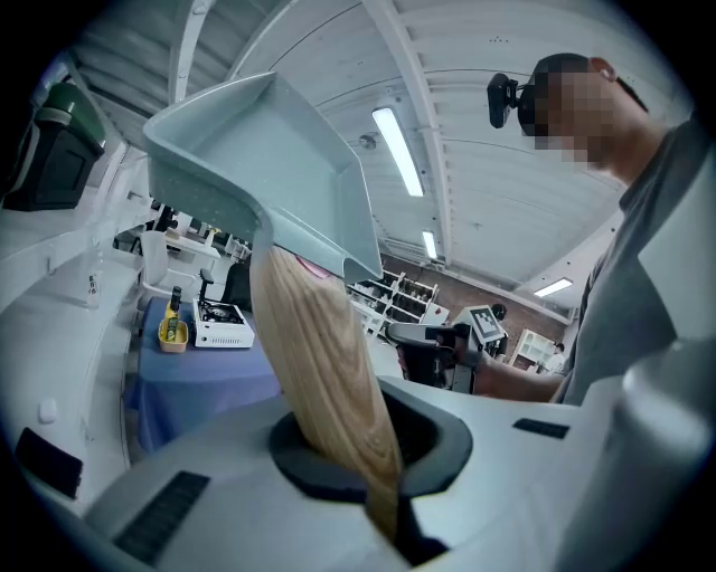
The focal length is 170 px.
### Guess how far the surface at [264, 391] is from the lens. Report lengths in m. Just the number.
0.60

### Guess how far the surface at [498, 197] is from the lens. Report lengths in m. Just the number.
1.67

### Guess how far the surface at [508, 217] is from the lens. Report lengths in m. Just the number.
1.85

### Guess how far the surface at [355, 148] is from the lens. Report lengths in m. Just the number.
2.05

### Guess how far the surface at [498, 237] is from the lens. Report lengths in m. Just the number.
2.36

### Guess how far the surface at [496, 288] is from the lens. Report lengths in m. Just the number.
3.53

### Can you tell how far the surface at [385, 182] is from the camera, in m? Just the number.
2.59

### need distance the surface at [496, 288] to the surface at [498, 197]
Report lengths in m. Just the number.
2.72

